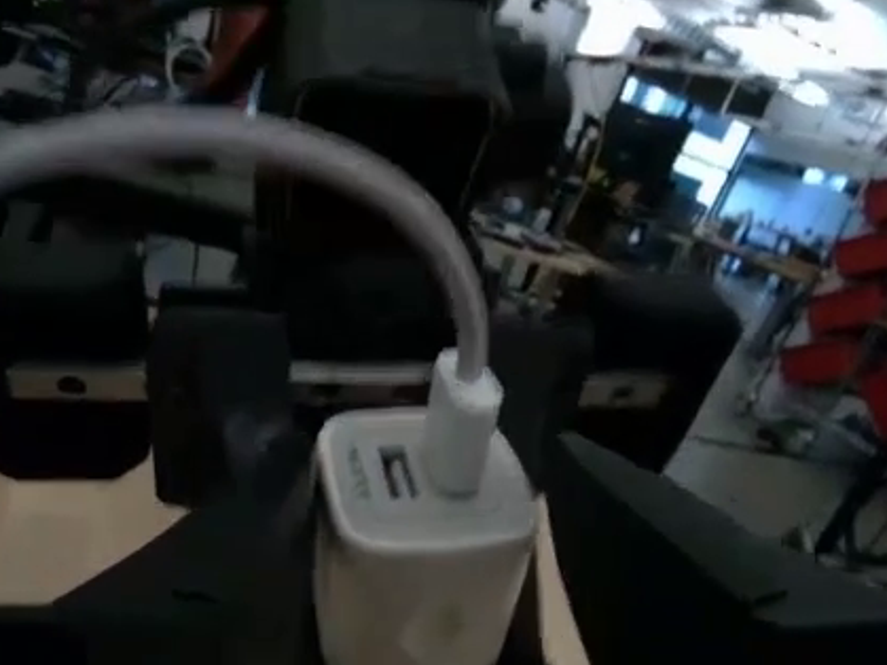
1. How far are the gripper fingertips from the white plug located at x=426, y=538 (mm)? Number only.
14
